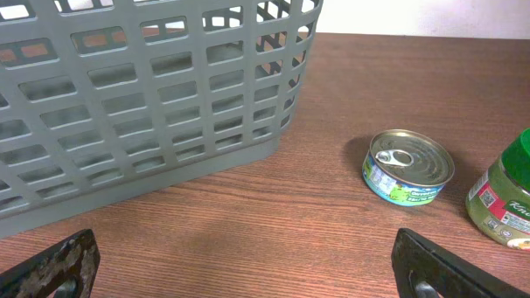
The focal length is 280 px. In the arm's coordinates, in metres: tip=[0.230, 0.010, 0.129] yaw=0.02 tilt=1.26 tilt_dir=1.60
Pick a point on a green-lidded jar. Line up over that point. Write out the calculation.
Green-lidded jar: pixel (505, 197)
Going straight down, the gripper lands: below the picture
Error right in the picture ≈ 0.199 m
Error up in the picture ≈ 0.087 m
Picture right, in the arm's axes = (cos(yaw), sin(yaw)) = (cos(0.02), sin(0.02)) = (1.000, 0.020)
Picture up, in the arm's axes = (-sin(yaw), cos(yaw)) = (-0.020, 1.000)
Move = error right × picture right + error up × picture up = 0.199 × (1.000, 0.020) + 0.087 × (-0.020, 1.000) = (0.197, 0.091) m
Target = tip + move = (0.230, 0.010) + (0.197, 0.091) = (0.427, 0.101) m
Length of the move = √(0.197² + 0.091²) = 0.217 m
Lined up to begin with (within 0.02 m)? 0.217 ≥ 0.02, so no
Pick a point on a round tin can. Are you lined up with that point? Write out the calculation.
Round tin can: pixel (407, 166)
Going straight down, the gripper lands: below the picture
Error right in the picture ≈ 0.147 m
Error up in the picture ≈ 0.133 m
Picture right, in the arm's axes = (cos(yaw), sin(yaw)) = (cos(0.02), sin(0.02)) = (1.000, 0.020)
Picture up, in the arm's axes = (-sin(yaw), cos(yaw)) = (-0.020, 1.000)
Move = error right × picture right + error up × picture up = 0.147 × (1.000, 0.020) + 0.133 × (-0.020, 1.000) = (0.144, 0.136) m
Target = tip + move = (0.230, 0.010) + (0.144, 0.136) = (0.374, 0.146) m
Length of the move = √(0.144² + 0.136²) = 0.198 m
Lined up (within 0.02 m)? 0.198 ≥ 0.02, so no
